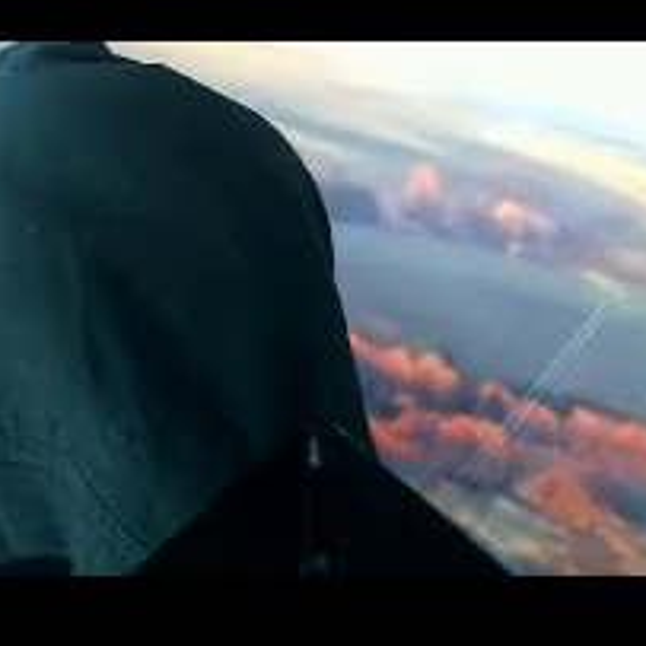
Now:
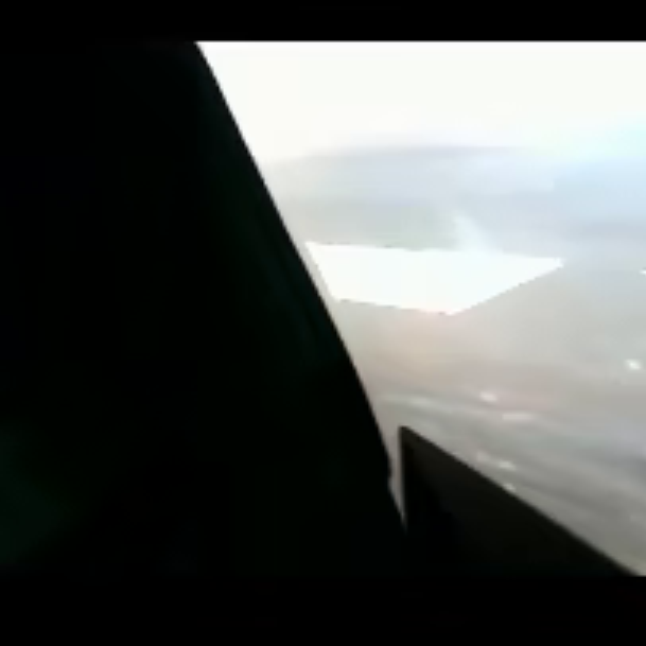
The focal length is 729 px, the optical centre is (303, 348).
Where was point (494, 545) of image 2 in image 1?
on the gripper
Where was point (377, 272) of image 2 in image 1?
out of view
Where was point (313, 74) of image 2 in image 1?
out of view
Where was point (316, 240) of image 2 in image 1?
out of view
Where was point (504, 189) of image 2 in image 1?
out of view
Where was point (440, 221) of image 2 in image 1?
out of view
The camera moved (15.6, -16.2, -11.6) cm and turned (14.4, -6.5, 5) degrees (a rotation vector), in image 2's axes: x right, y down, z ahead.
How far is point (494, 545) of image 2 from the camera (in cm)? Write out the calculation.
Same point in image 1: it moves with the camera, so can't triangulate
Depth by eye ≈ 11.1 cm
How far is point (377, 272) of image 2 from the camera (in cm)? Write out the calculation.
Same point in image 1: out of view, so can't triangulate
Depth by eye ≈ 17.0 cm
